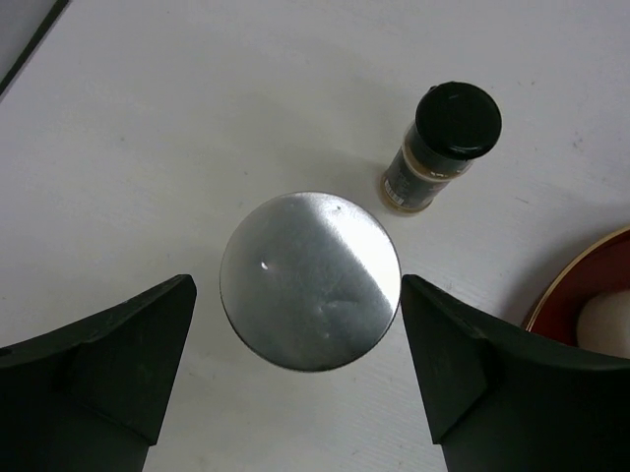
<question>Is the TCP nearer the silver-capped jar at x=310, y=280 or the black-capped spice bottle at x=438, y=147?</question>
<answer>That's the silver-capped jar.</answer>
